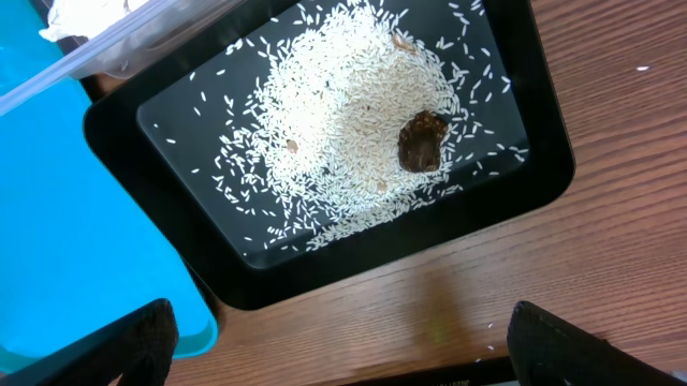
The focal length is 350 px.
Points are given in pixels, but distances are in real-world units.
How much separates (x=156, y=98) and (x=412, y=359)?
329 mm

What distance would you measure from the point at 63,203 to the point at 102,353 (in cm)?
30.5

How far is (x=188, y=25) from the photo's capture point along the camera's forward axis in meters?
0.220

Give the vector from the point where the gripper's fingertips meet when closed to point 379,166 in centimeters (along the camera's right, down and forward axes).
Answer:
(2.8, -5.3, 15.9)

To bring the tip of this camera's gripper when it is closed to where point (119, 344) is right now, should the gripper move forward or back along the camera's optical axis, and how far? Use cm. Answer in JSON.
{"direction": "back", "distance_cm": 2.3}

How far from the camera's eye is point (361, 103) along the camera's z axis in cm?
23.4

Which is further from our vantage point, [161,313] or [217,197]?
[217,197]

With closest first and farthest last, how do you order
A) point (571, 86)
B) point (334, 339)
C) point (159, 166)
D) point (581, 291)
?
point (571, 86) → point (159, 166) → point (581, 291) → point (334, 339)

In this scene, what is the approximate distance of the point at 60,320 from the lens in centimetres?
37.0

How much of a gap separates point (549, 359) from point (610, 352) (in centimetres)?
1.5

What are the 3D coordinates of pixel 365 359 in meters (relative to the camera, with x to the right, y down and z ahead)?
(0.026, 0.172, 0.355)

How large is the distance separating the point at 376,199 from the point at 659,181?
0.660 feet

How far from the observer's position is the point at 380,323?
0.331 metres

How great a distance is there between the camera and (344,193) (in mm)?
270

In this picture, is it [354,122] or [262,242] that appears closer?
[354,122]

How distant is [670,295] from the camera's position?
28.6cm

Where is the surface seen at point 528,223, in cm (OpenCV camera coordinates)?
(14.6, 2.5, 26.9)

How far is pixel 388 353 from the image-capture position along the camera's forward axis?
1.143 feet

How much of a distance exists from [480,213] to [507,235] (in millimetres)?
49

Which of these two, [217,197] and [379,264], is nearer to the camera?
[379,264]

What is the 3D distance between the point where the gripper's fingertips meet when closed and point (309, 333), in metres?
0.275

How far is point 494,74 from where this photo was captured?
0.222m

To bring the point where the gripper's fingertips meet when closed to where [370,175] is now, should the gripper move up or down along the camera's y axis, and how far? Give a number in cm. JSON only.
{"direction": "up", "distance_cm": 4.7}

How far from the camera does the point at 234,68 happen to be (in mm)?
235

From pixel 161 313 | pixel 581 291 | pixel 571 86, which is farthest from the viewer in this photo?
pixel 581 291

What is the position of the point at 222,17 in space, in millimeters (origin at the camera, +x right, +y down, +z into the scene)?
(-66, -98, 195)

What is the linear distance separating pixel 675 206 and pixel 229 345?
40.9 centimetres
